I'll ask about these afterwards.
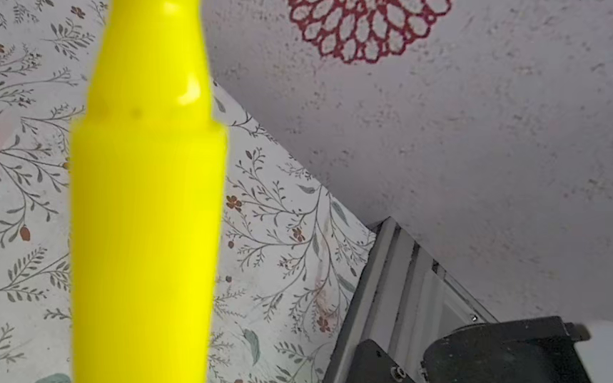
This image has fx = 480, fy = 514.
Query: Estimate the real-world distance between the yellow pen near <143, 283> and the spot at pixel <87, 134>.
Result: 16 millimetres
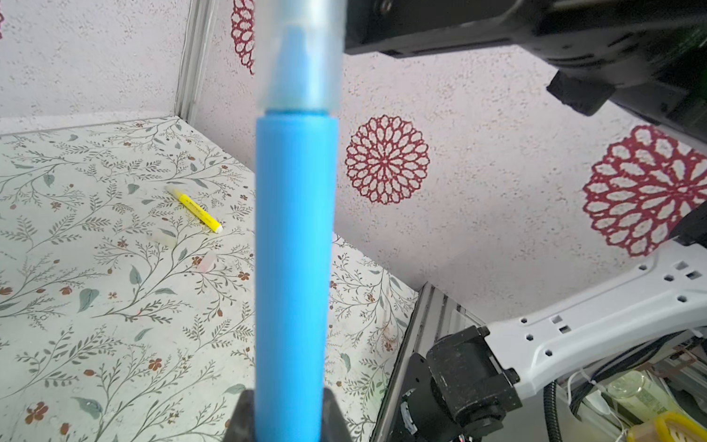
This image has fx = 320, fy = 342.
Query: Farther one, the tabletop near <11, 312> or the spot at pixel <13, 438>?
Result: the tabletop near <11, 312>
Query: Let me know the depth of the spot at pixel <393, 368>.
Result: 498 millimetres
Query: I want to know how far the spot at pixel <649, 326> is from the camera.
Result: 342 millimetres
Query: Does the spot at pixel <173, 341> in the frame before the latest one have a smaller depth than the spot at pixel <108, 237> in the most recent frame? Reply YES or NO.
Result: YES
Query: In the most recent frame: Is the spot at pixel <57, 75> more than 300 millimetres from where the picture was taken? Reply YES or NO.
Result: YES
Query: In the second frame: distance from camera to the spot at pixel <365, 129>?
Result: 668 millimetres
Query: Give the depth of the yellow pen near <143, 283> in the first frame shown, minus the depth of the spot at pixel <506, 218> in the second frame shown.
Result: -581 millimetres
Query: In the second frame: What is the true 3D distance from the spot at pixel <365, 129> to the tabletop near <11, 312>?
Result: 610 millimetres
